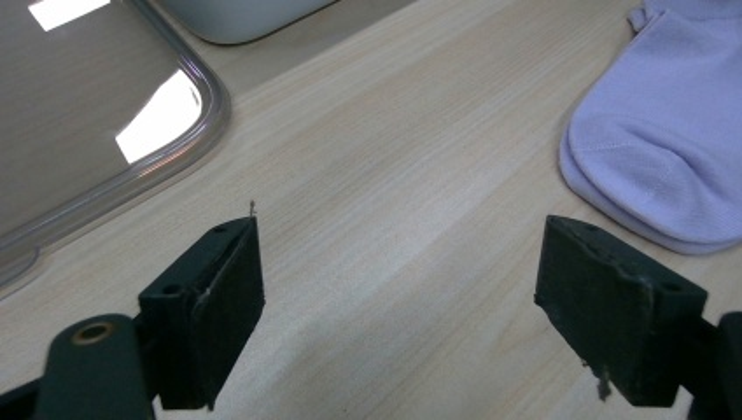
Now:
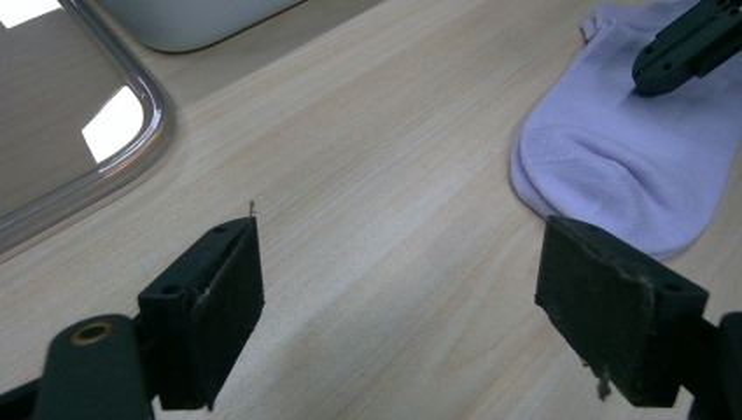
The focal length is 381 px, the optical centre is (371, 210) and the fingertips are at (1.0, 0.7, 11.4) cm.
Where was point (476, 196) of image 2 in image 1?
[525, 184]
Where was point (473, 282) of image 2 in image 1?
[523, 268]
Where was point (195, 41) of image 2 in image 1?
[247, 33]
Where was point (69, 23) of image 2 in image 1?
[128, 18]
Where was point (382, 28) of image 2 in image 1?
[426, 21]
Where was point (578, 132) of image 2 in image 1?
[630, 121]
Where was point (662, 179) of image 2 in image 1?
[719, 169]
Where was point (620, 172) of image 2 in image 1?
[675, 161]
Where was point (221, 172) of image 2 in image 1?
[274, 157]
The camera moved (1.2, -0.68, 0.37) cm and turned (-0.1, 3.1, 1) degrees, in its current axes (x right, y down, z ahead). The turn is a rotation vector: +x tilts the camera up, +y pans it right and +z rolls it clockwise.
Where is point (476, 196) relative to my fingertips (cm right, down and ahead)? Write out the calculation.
Same point in image 1: (525, 184)
Lens distortion: small
Corrected for the turn = (525, 184) rotated by (0.1, -3.1, -1) degrees = (501, 181)
Disparity in x = 501 − 476 = 25 px
Pixels from centre = 501 − 371 = 130 px
Depth = (focal length × move right − pixels from centre × move ahead) ÷ disparity = (381 × 1.2 − 130 × 0.37) ÷ 25 = (457.2 − 48.1) ÷ 25 = 409.1 ÷ 25 = 16.4 cm
Right of the camera = (x − centre x) × depth ÷ focal length = (476 − 371) × 16.4 ÷ 381 = 4.5 cm
Down from the camera = (y − centre y) × depth ÷ focal length = (196 − 210) × 16.4 ÷ 381 = -0.6 cm
Offset = (right, down, depth) − fingertips = (4.5, -0.6, 16.4) − (1.0, 0.7, 11.4) = (3.5, -1.3, 5.0) cm
Is that point where the fingertips would close? no
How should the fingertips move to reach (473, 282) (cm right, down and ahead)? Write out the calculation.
Same point in image 1: (523, 268)
Lens distortion: small
Corrected for the turn = (523, 268) rotated by (0.1, -3.1, -1) degrees = (501, 264)
Disparity in x = 501 − 473 = 28 px
Pixels from centre = 501 − 371 = 130 px
Depth = (focal length × move right − pixels from centre × move ahead) ÷ disparity = (381 × 1.2 − 130 × 0.37) ÷ 28 = (457.2 − 48.1) ÷ 28 = 409.1 ÷ 28 = 14.6 cm
Right of the camera = (x − centre x) × depth ÷ focal length = (473 − 371) × 14.6 ÷ 381 = 3.9 cm
Down from the camera = (y − centre y) × depth ÷ focal length = (282 − 210) × 14.6 ÷ 381 = 2.8 cm
Offset = (right, down, depth) − fingertips = (3.9, 2.8, 14.6) − (1.0, 0.7, 11.4) = (2.9, 2.1, 3.2) cm
Is that point where the fingertips would close? no
